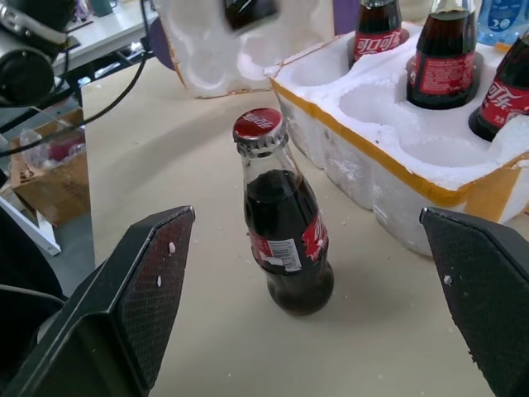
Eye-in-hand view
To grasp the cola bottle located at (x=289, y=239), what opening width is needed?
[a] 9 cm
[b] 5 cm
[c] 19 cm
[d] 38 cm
[b]
